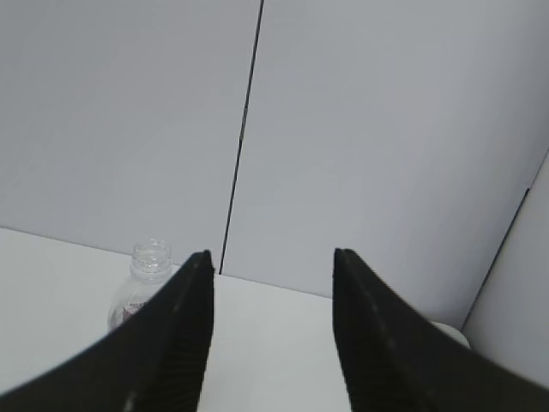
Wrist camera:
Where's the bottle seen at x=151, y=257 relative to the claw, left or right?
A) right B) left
B

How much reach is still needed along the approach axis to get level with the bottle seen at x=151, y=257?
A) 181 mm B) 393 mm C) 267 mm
A

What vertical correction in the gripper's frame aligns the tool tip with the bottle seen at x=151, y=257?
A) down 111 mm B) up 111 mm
A

